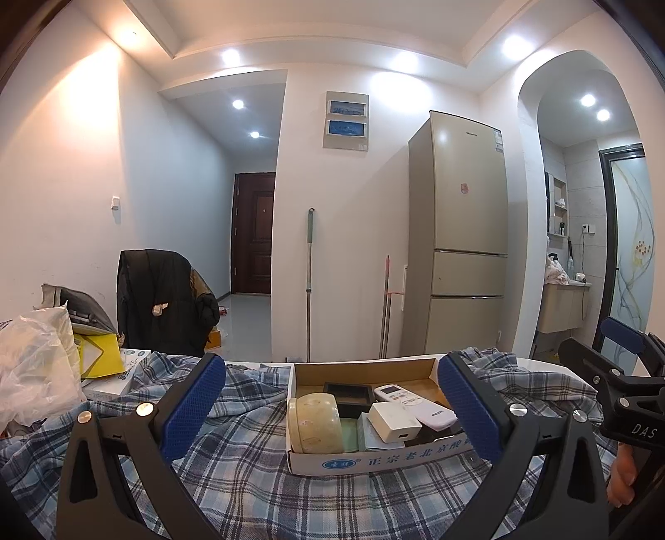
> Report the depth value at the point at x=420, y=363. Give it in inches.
Roughly 15.4 in.
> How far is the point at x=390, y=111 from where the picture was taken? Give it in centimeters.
Maybe 160.3 cm.
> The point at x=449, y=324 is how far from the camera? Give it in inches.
It's 52.2 in away.
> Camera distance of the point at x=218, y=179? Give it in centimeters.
Looks like 344.3 cm.
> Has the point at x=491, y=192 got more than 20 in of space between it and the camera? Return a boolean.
true
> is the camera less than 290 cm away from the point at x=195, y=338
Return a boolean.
true
